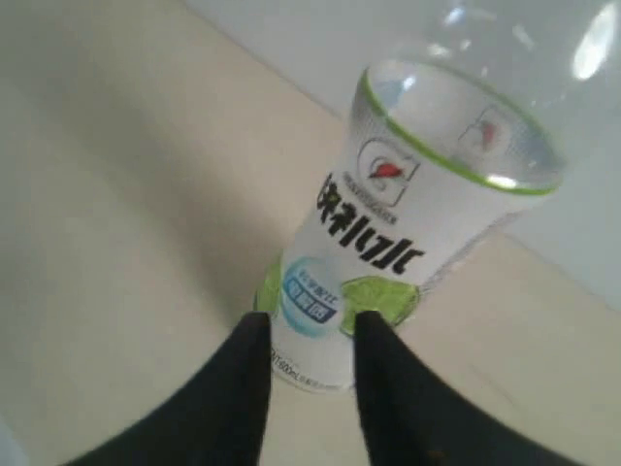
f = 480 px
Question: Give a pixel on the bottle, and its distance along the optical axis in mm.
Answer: [398, 223], 148 millimetres

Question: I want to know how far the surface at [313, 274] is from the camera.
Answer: 181 millimetres.

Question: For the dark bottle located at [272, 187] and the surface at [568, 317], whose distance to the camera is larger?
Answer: I don't see any dark bottle in this image.

